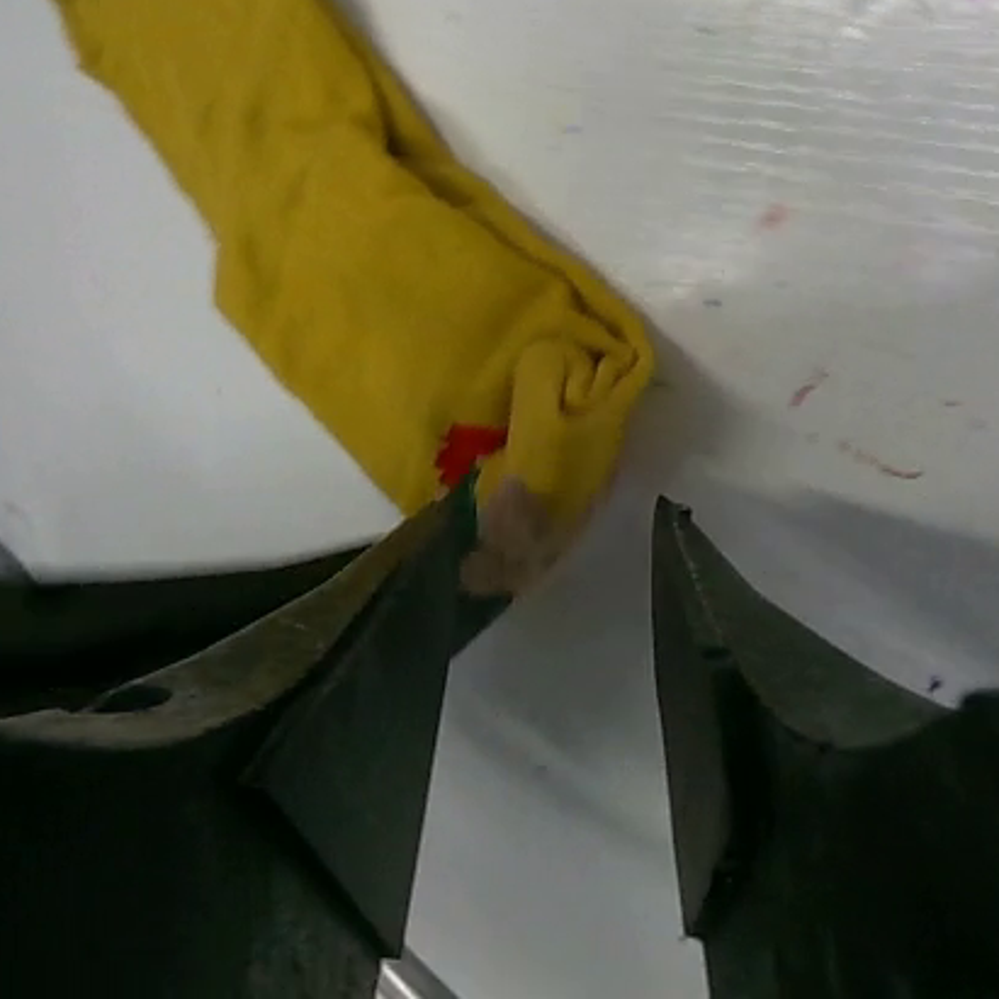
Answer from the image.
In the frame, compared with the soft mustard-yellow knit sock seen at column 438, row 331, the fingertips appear lower.
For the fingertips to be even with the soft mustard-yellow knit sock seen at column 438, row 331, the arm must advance 5.2 centimetres.
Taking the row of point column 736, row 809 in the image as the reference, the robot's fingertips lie above it.
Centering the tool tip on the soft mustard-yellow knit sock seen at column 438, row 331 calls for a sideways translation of 2.4 centimetres to the left.
